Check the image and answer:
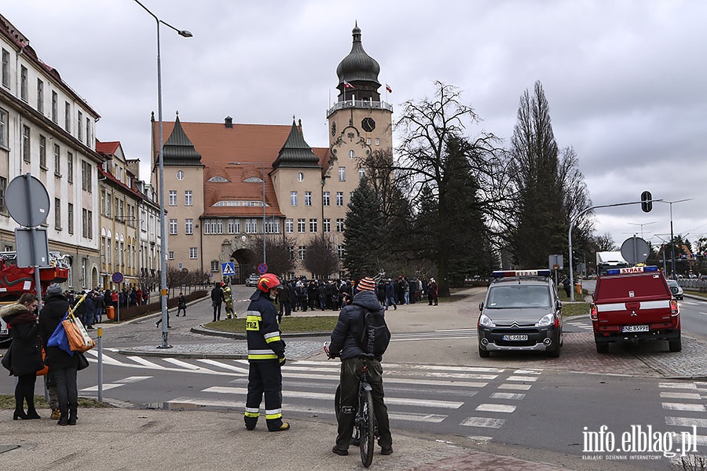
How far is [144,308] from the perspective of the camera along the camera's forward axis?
4419 cm

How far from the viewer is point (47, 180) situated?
41875mm

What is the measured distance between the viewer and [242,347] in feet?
69.5

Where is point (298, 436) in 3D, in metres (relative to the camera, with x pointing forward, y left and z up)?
(8.22, 0.60, -2.21)

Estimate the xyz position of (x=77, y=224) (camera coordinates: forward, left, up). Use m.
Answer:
(47.34, 17.51, 0.72)

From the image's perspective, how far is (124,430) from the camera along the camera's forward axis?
28.6 ft

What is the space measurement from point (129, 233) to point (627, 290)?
53.6 m

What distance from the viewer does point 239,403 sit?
452 inches

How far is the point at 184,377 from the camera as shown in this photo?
586 inches

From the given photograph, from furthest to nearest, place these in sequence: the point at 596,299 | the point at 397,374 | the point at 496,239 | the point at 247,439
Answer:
the point at 496,239 > the point at 596,299 > the point at 397,374 > the point at 247,439

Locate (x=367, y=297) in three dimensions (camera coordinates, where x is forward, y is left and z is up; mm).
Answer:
(7664, -141, -633)

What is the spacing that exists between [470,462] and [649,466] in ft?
5.62

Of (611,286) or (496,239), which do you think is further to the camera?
(496,239)

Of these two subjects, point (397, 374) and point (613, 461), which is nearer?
point (613, 461)

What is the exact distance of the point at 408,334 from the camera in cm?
2459

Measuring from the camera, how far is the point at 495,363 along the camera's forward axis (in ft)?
53.4

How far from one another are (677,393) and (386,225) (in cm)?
3889

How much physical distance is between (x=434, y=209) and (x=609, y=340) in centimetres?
3412

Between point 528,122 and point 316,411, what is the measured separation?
6312cm

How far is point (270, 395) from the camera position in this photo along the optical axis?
8.38 metres

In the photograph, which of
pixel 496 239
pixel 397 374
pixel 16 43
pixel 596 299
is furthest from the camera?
pixel 496 239

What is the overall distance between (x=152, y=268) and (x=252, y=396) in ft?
232
